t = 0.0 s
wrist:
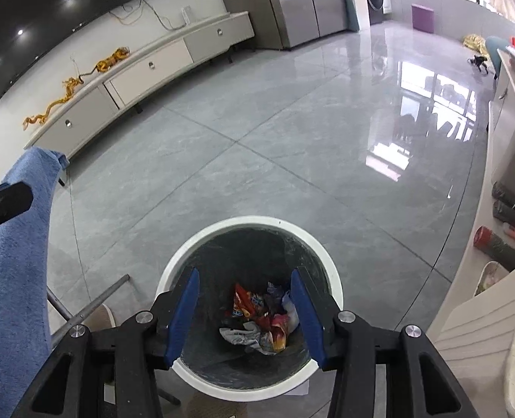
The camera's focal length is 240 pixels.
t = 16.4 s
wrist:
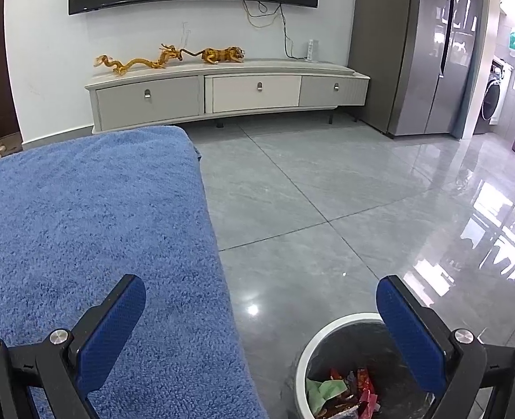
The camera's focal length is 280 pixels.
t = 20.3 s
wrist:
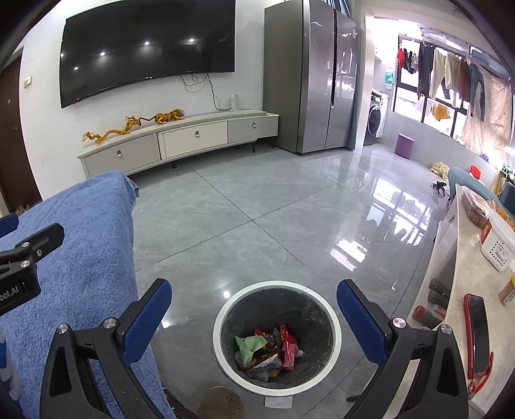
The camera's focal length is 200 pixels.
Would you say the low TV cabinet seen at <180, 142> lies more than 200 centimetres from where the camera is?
no
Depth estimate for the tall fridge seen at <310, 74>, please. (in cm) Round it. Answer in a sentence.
The camera sees the tall fridge seen at <310, 74> at a depth of 130 centimetres.
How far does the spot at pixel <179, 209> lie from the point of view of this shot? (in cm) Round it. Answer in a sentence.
The camera sees the spot at pixel <179, 209> at a depth of 109 centimetres.
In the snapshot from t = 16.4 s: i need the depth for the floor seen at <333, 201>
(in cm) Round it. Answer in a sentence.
The floor seen at <333, 201> sits 113 centimetres from the camera.
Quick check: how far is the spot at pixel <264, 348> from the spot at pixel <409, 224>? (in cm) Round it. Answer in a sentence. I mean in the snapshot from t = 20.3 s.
A string stretched from the spot at pixel <264, 348> to the spot at pixel <409, 224> would measure 122 centimetres.
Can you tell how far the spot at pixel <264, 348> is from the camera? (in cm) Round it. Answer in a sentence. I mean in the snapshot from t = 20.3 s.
The scene depth at the spot at pixel <264, 348> is 41 centimetres.
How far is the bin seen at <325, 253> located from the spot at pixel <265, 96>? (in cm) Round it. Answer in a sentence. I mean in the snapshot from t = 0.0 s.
The distance from the bin seen at <325, 253> to the spot at pixel <265, 96> is 101 centimetres.
